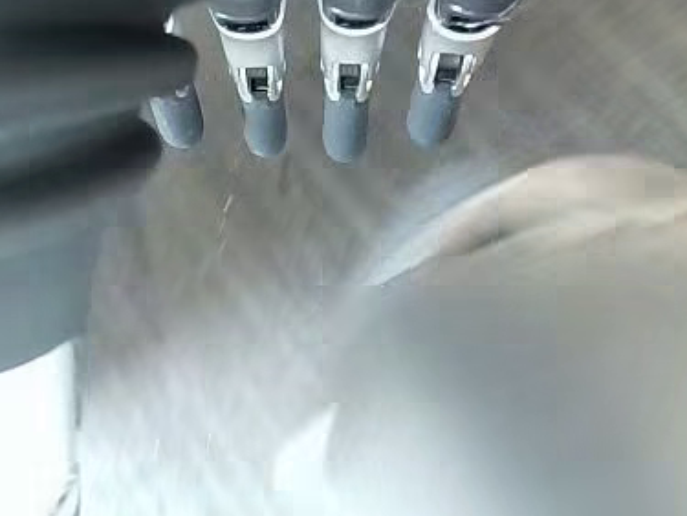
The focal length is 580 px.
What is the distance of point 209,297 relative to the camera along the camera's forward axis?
70.1 cm

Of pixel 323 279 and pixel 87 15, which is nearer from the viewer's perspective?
pixel 87 15

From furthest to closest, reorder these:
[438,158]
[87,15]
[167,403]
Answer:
1. [167,403]
2. [438,158]
3. [87,15]

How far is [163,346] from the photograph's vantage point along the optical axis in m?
0.727

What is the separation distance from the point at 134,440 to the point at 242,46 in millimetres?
735

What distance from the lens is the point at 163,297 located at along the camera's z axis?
0.722m

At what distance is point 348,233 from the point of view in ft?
2.098

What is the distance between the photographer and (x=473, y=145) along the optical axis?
1.942ft

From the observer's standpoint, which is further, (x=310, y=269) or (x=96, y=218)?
(x=310, y=269)

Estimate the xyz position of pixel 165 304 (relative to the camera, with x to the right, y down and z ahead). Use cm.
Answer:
(-22.8, 6.0, 72.2)

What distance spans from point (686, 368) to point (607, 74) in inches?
18.36

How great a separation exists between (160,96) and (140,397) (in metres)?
0.754

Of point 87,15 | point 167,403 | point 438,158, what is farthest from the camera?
point 167,403

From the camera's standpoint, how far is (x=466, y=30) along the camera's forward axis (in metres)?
0.139

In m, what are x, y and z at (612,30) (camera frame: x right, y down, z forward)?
(0.249, -0.213, 0.547)

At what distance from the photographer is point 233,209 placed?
68.2 cm

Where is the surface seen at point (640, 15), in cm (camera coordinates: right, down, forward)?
(27.0, -22.3, 54.0)

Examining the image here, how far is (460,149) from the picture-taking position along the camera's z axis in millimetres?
596

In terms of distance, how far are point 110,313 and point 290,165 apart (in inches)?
12.75

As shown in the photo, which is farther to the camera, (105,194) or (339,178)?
(339,178)

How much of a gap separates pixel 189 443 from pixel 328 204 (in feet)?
1.157

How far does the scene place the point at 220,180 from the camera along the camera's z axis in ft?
2.249

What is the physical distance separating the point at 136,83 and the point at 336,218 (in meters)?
0.590
